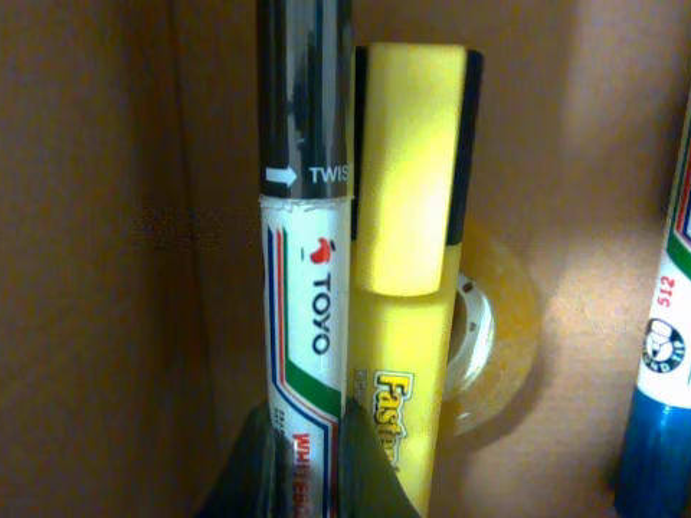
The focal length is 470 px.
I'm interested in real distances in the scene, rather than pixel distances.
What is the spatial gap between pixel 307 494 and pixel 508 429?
0.253ft

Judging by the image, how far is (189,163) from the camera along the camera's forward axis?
116mm

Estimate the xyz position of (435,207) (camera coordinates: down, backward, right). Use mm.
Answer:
(-9, -83, 15)

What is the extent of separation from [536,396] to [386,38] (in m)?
0.101

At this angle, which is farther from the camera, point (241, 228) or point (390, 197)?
point (241, 228)

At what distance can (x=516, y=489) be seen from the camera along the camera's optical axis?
0.142 metres

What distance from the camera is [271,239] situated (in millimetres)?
70

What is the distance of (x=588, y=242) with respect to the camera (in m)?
0.121

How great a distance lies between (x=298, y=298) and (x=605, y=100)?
0.296 feet

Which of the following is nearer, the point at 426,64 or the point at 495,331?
the point at 426,64

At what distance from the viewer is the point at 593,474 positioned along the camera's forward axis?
138 mm

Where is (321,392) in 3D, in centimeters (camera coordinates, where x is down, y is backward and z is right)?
(2.1, -7.5, -0.4)

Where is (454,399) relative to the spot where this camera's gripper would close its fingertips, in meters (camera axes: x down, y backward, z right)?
(0.003, -0.032, 0.036)

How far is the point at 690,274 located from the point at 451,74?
0.073m

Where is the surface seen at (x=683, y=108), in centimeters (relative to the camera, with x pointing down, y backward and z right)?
(-3.5, -11.3, 7.8)

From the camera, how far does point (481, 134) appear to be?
0.114 m

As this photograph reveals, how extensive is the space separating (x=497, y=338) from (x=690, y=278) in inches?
1.69

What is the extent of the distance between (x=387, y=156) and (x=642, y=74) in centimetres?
7.2

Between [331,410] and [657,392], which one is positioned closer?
[331,410]

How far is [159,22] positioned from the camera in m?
0.105

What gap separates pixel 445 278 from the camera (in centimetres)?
9.1

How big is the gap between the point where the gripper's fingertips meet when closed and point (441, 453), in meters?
0.059

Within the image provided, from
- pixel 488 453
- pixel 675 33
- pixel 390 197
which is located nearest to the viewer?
pixel 390 197

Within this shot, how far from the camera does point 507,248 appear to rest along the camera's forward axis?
12.1cm

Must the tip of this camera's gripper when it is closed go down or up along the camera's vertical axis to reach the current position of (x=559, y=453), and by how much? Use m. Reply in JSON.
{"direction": "down", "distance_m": 0.021}

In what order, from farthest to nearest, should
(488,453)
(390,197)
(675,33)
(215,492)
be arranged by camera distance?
(488,453) > (675,33) > (390,197) > (215,492)

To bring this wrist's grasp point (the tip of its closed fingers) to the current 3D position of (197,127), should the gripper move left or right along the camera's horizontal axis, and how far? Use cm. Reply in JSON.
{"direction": "left", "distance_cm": 2.9}
